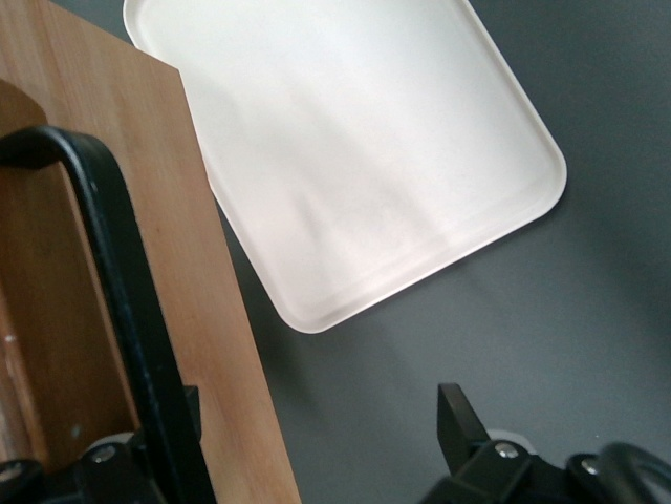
I want to know how far the black handle at (125,315) is from the camera. Measure in cm.
From the lens, the black handle at (125,315) is about 10.3 cm away.
Camera distance of pixel (459,431)? Measure in cm.
Pixel (459,431) is at a depth of 10.8 cm.
Report the depth value at pixel (237,478). Measure in cm.
Looking through the camera, pixel (237,478) is about 17.3 cm away.
